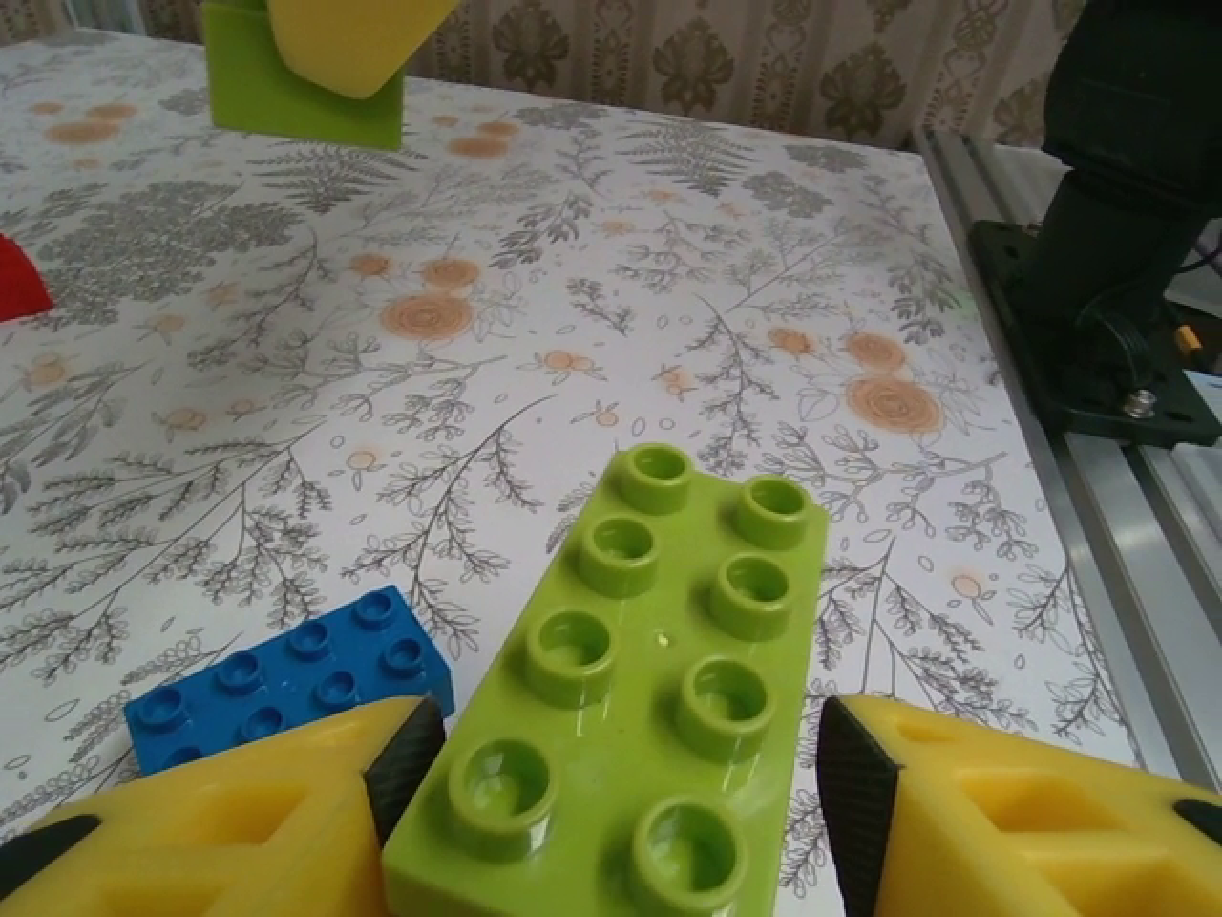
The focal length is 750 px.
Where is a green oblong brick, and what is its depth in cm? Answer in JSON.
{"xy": [659, 650], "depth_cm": 8.2}
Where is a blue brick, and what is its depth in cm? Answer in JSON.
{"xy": [287, 669], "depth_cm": 17.0}
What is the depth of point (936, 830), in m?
0.061
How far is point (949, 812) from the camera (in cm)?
6.2
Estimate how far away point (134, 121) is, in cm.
47.3
